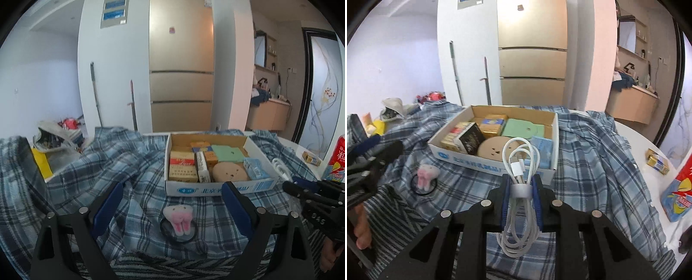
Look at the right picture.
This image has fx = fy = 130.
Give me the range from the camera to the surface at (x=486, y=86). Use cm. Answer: 118.5cm.
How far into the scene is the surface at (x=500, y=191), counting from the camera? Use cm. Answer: 9.1cm.
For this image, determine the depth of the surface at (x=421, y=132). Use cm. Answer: 28.5cm.
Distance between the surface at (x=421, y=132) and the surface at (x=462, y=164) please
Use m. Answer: 0.185m.
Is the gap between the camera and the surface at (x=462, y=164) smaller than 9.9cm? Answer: No.
